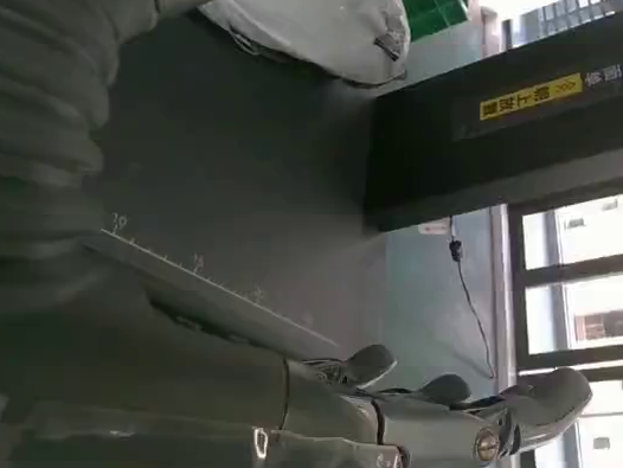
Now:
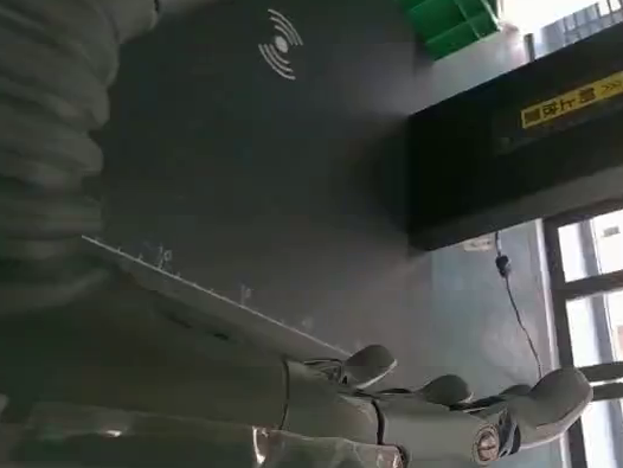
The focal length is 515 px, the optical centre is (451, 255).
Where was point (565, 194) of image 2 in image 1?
[520, 186]
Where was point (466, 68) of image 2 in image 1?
[435, 53]
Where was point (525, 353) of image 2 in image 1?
[474, 336]
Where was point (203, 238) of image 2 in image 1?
[157, 208]
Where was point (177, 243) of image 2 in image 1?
[131, 211]
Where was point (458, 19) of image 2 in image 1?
[428, 6]
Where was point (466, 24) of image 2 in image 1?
[435, 11]
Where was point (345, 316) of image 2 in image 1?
[296, 291]
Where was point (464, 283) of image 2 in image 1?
[419, 265]
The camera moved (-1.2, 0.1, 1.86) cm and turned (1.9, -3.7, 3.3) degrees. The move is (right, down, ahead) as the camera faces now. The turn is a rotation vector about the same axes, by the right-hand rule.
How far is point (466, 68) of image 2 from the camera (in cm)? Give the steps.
Same point in image 1: (435, 53)
Lens distortion: small
Without the rotation = (435, 53) rotated by (-1.9, 3.7, -3.3) degrees = (457, 73)
Parallax in x = 457 - 466 = -9 px, too small to triangulate
Depth by eye: about 76.1 cm
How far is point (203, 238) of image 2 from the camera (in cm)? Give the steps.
Same point in image 1: (157, 208)
Lens distortion: small
Without the rotation = (157, 208) rotated by (-1.9, 3.7, -3.3) degrees = (198, 242)
Parallax in x = 198 - 203 = -5 px, too small to triangulate
Depth by eye: about 25.6 cm
